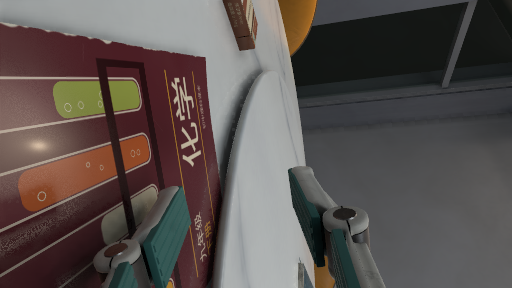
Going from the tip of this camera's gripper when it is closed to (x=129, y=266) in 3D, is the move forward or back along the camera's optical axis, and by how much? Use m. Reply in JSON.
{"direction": "back", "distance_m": 0.052}

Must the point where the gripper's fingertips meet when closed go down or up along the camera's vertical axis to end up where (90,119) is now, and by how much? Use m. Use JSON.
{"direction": "up", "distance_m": 0.046}

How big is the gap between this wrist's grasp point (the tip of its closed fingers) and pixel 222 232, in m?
0.12

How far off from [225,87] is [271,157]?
16.4cm

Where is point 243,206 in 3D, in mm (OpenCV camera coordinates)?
(-13, 63, 326)

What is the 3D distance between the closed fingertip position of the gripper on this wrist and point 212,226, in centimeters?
12.3

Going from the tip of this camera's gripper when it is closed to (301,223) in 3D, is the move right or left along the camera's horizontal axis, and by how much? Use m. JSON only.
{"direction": "right", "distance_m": 0.032}

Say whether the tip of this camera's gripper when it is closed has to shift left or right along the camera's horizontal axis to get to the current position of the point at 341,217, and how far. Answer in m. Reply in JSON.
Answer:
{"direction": "right", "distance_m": 0.041}

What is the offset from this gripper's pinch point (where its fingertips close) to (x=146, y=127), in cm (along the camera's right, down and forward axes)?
(-5.6, -4.5, 2.4)

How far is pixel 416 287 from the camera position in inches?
70.34

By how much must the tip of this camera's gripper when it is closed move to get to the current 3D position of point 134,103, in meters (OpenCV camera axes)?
(-0.060, -0.058, 0.014)

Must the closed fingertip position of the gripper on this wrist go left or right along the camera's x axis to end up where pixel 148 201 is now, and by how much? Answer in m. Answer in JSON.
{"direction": "left", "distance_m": 0.054}

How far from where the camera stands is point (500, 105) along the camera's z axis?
2.20m

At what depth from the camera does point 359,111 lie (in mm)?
2349

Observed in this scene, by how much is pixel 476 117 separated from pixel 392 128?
56.7 centimetres

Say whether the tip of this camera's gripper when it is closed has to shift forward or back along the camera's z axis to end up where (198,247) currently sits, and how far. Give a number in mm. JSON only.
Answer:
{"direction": "forward", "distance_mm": 82}

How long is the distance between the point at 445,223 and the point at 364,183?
20.53 inches

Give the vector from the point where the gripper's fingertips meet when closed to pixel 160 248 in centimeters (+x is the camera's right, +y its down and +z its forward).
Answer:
(-3.1, 0.9, -3.3)

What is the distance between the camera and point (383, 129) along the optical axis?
240.9cm

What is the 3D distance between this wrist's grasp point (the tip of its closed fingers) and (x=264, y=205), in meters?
0.26
